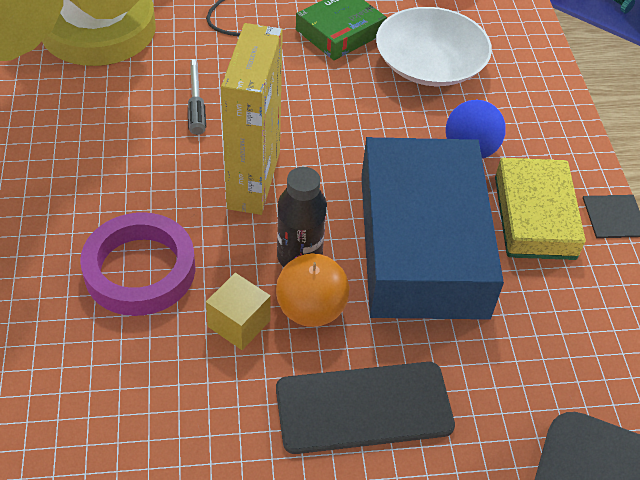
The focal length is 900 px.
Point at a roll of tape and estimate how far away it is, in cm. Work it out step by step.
Position in the image: (145, 295)
Endpoints: (83, 275), (193, 253)
Span in the image = sqrt((193 - 83)^2 + (275 - 253)^2) = 112 px
Actual span ≈ 10.4 cm
Distance = focal length * actual span / span in the image = 900 * 10.4 / 112 = 83.6 cm
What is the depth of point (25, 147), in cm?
97.3
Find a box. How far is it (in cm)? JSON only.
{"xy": [252, 117], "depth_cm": 82.3}
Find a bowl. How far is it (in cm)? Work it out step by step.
Position in the image: (433, 45)
Endpoints: (377, 46), (490, 46)
Span in the image = 490 - 377 = 113 px
Actual span ≈ 13.5 cm
Distance = focal length * actual span / span in the image = 900 * 13.5 / 113 = 107.5 cm
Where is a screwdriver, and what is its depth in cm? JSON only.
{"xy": [196, 104], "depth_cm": 100.1}
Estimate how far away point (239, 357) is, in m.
0.824
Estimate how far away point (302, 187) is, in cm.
80.7
